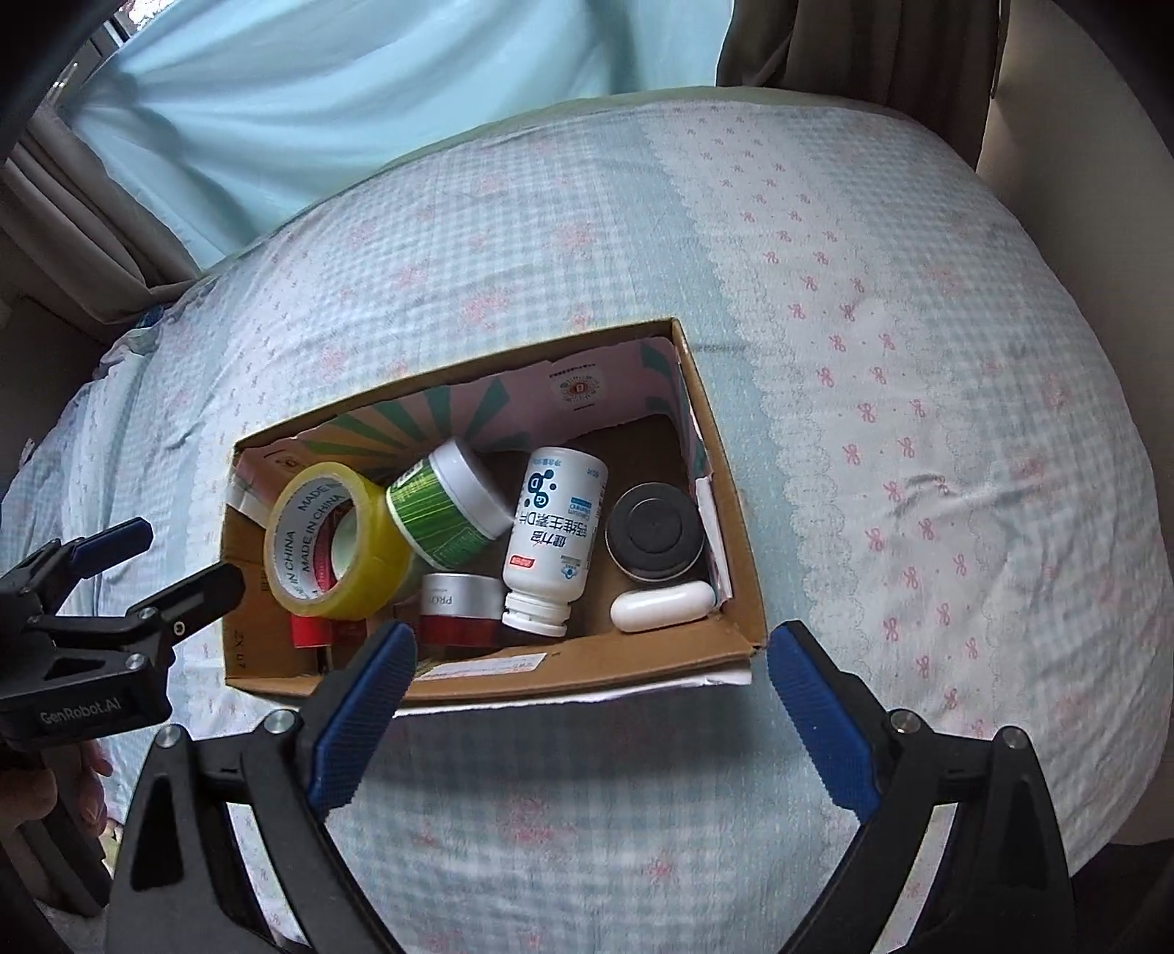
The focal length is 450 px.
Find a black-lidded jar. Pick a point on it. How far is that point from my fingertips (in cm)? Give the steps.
Where the fingertips would meet: pixel (591, 626), depth ~ 12.9 cm
Black-lidded jar: pixel (654, 533), depth ~ 23.6 cm
Forward = object depth - fingertip depth = 23.6 - 12.9 = 10.7 cm
Right of the fingertips ~ 3.4 cm
Down from the fingertips ~ -2.0 cm
Distance = sqrt(forward**2 + right**2 + down**2) = sqrt(10.7**2 + 3.4**2 + (-2.0)**2) = 11.4 cm
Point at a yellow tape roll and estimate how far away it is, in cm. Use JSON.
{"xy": [375, 546], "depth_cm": 23.2}
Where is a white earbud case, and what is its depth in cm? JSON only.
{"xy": [661, 608], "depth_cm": 23.1}
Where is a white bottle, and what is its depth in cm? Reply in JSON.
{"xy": [554, 538], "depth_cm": 24.5}
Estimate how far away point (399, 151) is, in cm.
64.8
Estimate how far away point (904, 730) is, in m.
0.064
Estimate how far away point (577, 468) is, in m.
0.254
